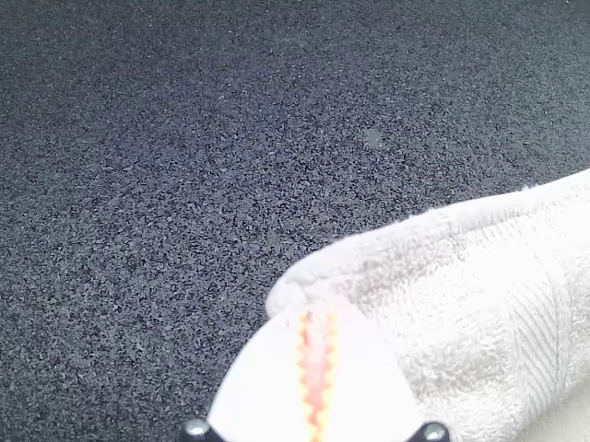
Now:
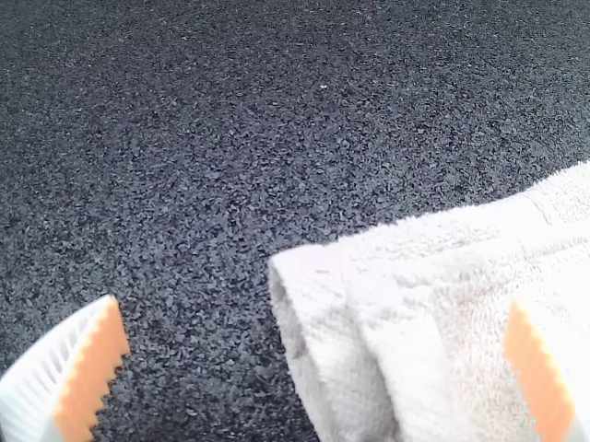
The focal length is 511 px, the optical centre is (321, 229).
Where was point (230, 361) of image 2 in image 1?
out of view
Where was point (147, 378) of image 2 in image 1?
out of view
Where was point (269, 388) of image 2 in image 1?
out of view
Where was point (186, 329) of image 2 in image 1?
out of view
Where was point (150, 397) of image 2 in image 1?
out of view
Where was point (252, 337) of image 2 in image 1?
out of view
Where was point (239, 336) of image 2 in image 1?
out of view
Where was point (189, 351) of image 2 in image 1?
out of view
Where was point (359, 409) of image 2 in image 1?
out of view
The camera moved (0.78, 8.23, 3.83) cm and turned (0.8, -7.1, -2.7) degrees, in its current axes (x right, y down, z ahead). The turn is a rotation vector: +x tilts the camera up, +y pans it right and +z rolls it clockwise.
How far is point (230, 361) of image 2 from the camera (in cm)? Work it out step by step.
Match in image 1: out of view, so can't triangulate
Estimated depth ≈ 13.6 cm
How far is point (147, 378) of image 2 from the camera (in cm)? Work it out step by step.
Match in image 1: out of view, so can't triangulate
Estimated depth ≈ 13.0 cm
